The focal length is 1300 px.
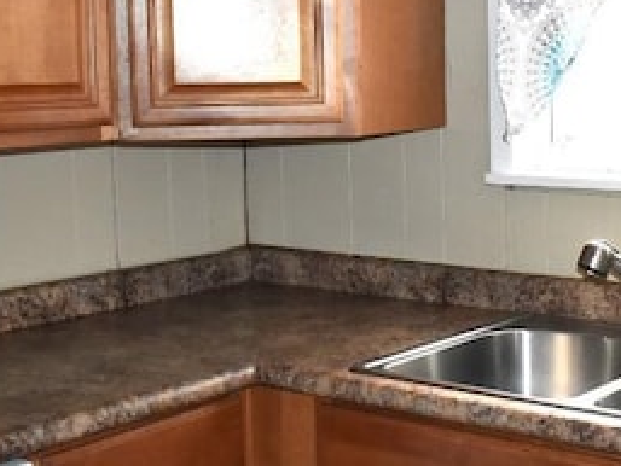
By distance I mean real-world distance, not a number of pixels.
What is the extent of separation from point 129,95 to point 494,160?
0.73m

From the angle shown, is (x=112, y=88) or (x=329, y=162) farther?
(x=329, y=162)

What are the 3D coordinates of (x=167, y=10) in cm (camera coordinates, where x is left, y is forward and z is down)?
(26, 239, -40)

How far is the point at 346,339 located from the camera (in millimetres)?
2424

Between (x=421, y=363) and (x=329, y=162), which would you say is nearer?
(x=421, y=363)

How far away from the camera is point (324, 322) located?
2.58 metres

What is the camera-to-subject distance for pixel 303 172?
9.73 feet

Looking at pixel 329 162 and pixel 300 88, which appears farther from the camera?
pixel 329 162

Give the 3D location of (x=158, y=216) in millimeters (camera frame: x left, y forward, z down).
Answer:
(326, 2883, -38)

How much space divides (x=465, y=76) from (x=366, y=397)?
83 cm

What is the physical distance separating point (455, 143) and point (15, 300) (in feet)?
3.03

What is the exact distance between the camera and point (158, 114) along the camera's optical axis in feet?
7.92

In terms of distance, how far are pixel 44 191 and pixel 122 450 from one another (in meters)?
0.75

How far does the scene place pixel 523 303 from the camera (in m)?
2.60

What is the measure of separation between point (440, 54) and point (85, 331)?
35.2 inches

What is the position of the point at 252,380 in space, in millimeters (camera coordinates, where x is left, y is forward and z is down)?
(97, 2270, 252)

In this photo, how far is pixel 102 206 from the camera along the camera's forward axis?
2765mm

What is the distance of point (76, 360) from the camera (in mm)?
2338

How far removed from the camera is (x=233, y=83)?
2436mm

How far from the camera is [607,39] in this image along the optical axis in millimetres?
2437

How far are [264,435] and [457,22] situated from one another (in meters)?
0.94
